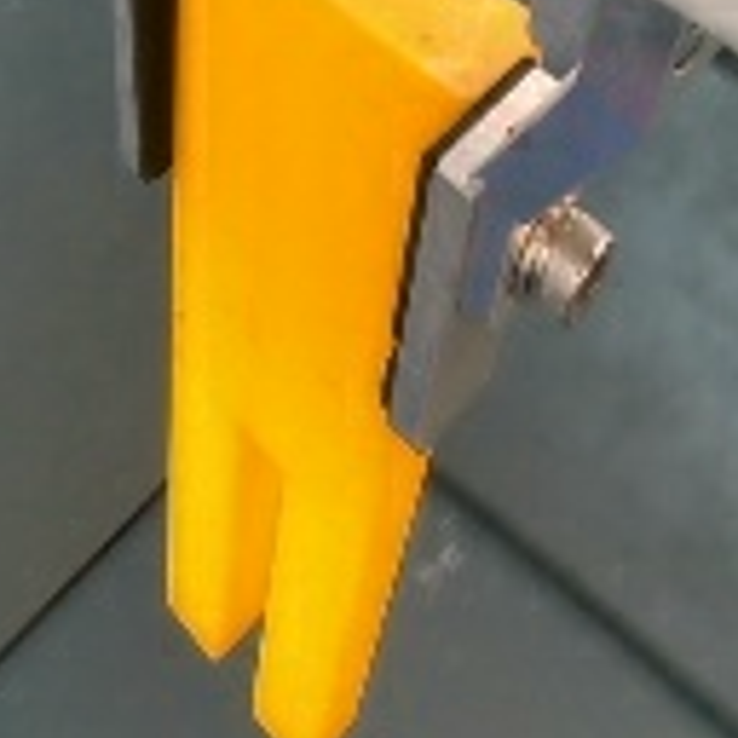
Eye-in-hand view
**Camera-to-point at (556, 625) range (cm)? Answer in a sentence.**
I'd estimate 47.4 centimeters.

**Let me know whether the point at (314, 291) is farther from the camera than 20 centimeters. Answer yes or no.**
no

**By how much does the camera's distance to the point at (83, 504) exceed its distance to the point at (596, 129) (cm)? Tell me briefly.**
About 35.3 centimeters.

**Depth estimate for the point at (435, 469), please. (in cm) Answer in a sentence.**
I'd say 50.7 centimeters.

